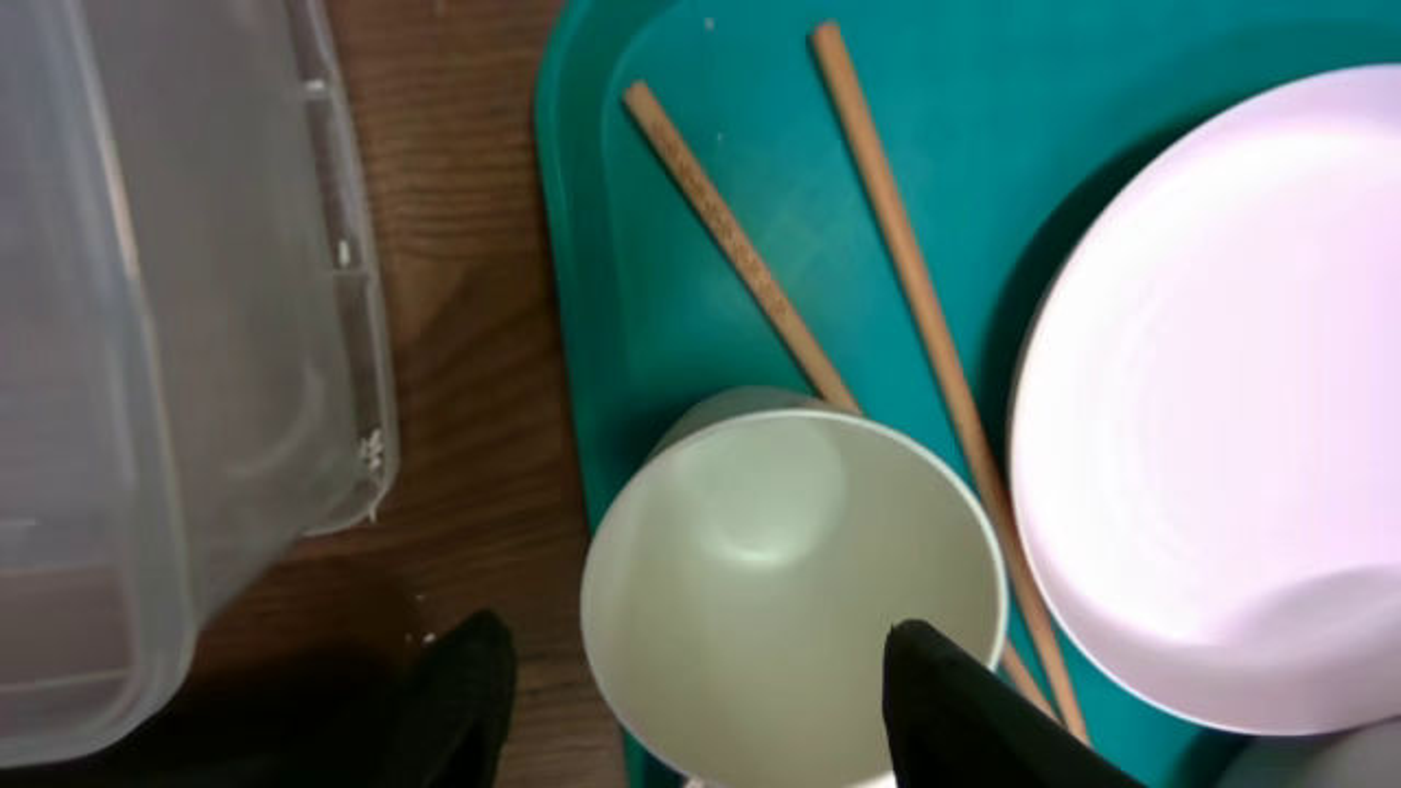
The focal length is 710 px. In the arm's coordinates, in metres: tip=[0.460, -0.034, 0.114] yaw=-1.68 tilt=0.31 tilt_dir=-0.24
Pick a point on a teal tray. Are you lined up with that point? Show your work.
Teal tray: pixel (1034, 95)
Going straight down, the gripper lands at: (684, 465)
Gap right in the image ≈ 0.095 m
Gap up in the image ≈ 0.102 m
Image right, in the arm's axes = (cos(yaw), sin(yaw)) = (cos(-1.68), sin(-1.68)) = (-0.109, -0.994)
Image up, in the arm's axes = (-sin(yaw), cos(yaw)) = (0.994, -0.109)
Move = gap right · image right + gap up · image up = 0.095 · (-0.109, -0.994) + 0.102 · (0.994, -0.109) = (0.091, -0.106) m
Target = tip + move = (0.460, -0.034) + (0.091, -0.106) = (0.551, -0.140) m
Length of the move = √(0.091² + (-0.106)²) = 0.140 m
Lined up (within 0.02 m)? 0.140 ≥ 0.02, so no
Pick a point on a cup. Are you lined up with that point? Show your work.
Cup: pixel (795, 532)
Going straight down, the gripper lands at: (684, 465)
Gap right in the image ≈ 0.031 m
Gap up in the image ≈ -0.020 m
Image right, in the arm's axes = (cos(yaw), sin(yaw)) = (cos(-1.68), sin(-1.68)) = (-0.109, -0.994)
Image up, in the arm's axes = (-sin(yaw), cos(yaw)) = (0.994, -0.109)
Move = gap right · image right + gap up · image up = 0.031 · (-0.109, -0.994) + (-0.020) · (0.994, -0.109) = (-0.023, -0.029) m
Target = tip + move = (0.460, -0.034) + (-0.023, -0.029) = (0.437, -0.063) m
Length of the move = √((-0.023)² + (-0.029)²) = 0.037 m
Lined up (within 0.02 m)? 0.037 ≥ 0.02, so no
